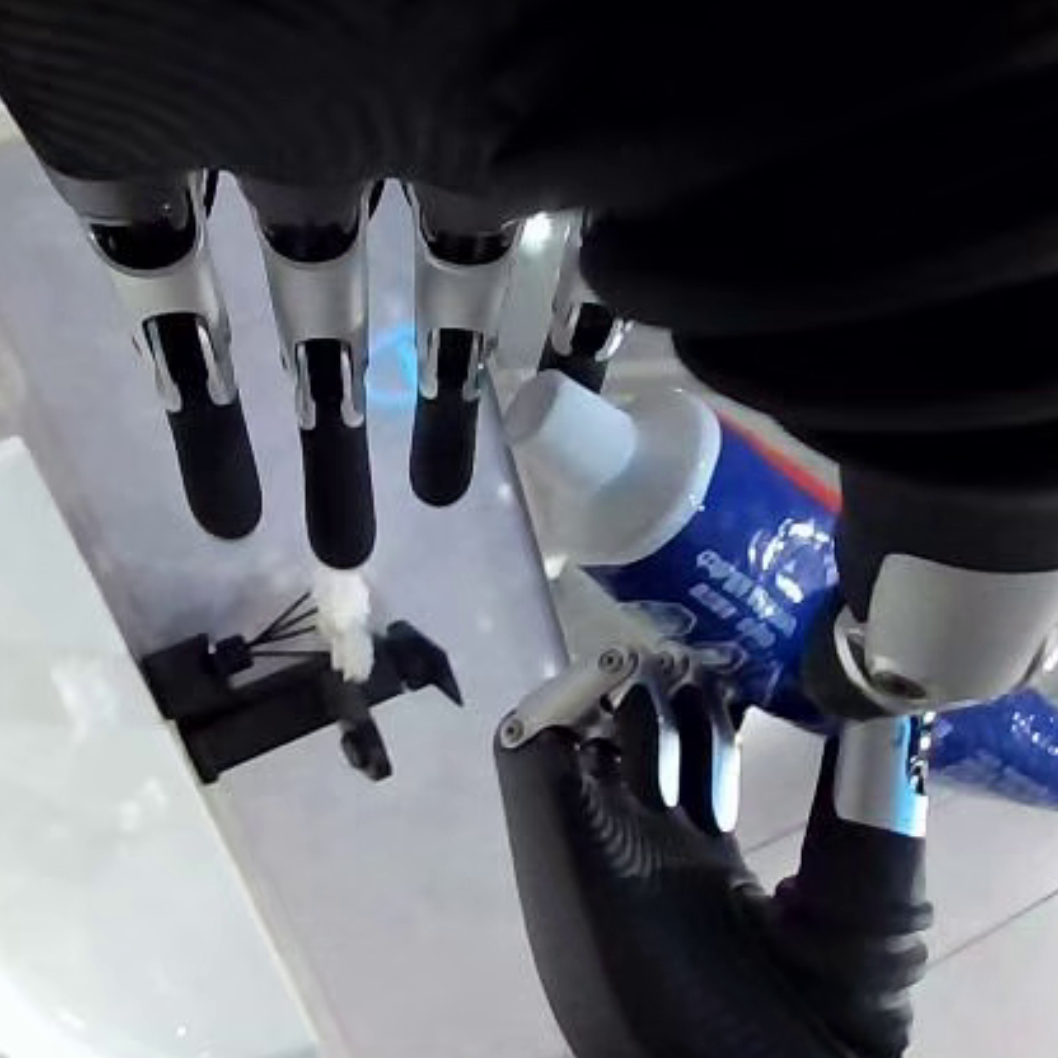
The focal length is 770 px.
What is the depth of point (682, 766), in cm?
19.1
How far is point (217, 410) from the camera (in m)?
0.137
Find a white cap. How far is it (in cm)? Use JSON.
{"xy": [591, 453], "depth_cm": 15.2}
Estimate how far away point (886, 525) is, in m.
0.088
